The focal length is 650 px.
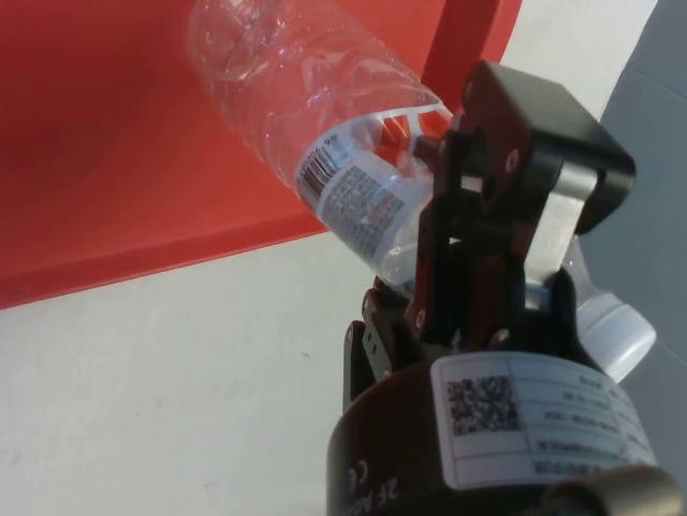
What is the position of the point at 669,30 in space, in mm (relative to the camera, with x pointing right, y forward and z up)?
(554, 1124, 408)

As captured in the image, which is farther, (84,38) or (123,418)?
(123,418)

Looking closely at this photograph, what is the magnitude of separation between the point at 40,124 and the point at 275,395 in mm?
350

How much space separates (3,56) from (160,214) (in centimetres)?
12.1

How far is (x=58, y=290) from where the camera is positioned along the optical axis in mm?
336

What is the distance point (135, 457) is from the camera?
515 millimetres

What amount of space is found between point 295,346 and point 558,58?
309 mm

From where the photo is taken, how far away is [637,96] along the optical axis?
3.946 ft

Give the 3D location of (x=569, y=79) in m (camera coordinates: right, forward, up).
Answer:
(0.181, 0.530, 0.153)

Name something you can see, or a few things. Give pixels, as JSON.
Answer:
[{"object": "label", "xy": [360, 194]}]

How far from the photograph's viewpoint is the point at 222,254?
1.273 feet

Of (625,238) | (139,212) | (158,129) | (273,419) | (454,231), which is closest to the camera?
(454,231)

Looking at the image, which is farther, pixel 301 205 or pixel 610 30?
pixel 610 30

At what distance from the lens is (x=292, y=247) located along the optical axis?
1.511 feet

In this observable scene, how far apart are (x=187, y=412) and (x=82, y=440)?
0.272 ft

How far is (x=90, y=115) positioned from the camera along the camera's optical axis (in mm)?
303

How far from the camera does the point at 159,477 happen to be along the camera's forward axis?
559 mm

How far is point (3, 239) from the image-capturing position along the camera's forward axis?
31.8 cm
